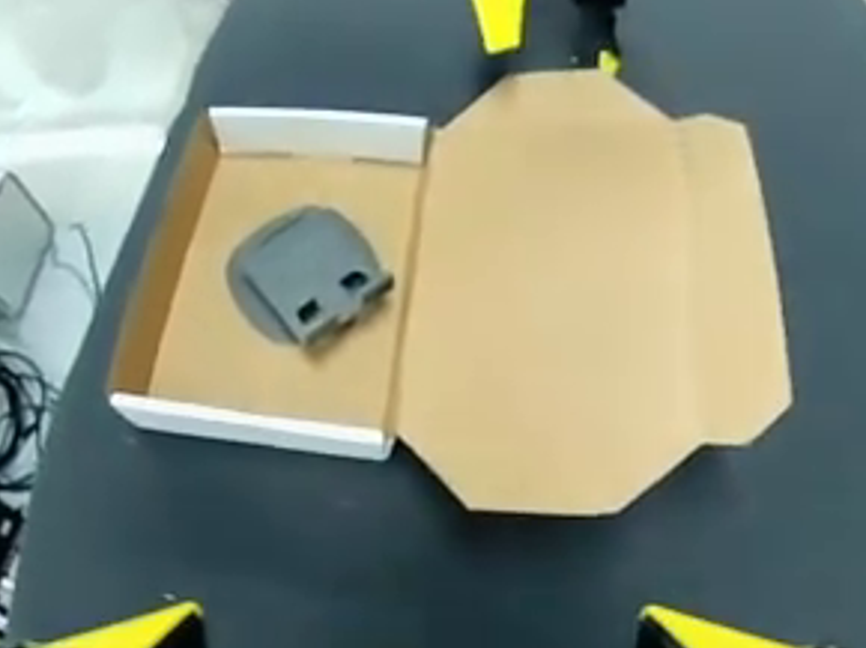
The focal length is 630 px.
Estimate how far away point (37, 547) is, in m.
0.305
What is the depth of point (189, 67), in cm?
145.9
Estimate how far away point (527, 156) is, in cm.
32.9
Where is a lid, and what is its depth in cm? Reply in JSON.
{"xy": [598, 288], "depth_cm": 29.1}
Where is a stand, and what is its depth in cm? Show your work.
Location: (312, 267)
Edge pixels: (242, 313), (365, 239)
Size in the image = sqrt((365 - 242)^2 + (313 - 239)^2) = 144 px
Real size: about 8.2 cm
Depth = focal length * real size / size in the image = 630 * 8.2 / 144 = 35.9 cm
